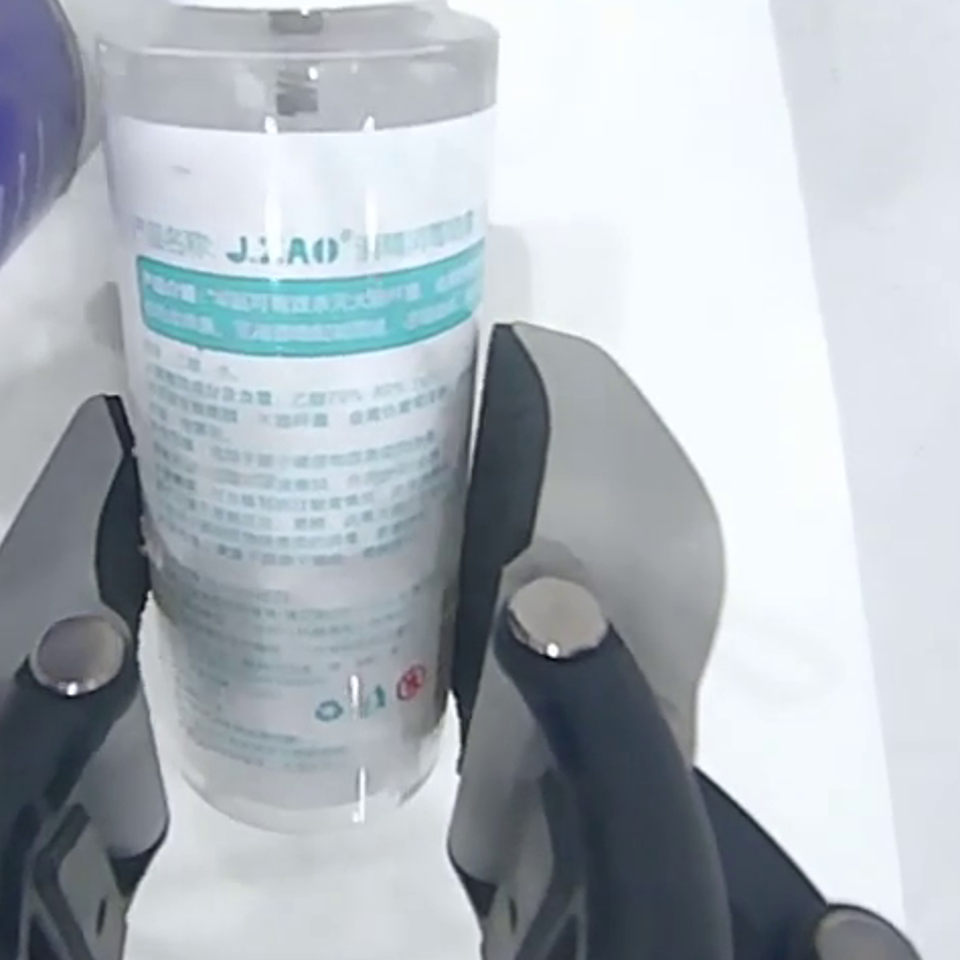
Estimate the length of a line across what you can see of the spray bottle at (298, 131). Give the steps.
Physical span ≈ 3.6 cm
Opposite edges: (106, 118), (488, 144)
Span in the image = √((488 - 106)² + (144 - 118)²) = 383 px
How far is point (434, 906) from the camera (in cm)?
18.9
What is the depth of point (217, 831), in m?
0.180
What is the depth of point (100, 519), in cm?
10.3
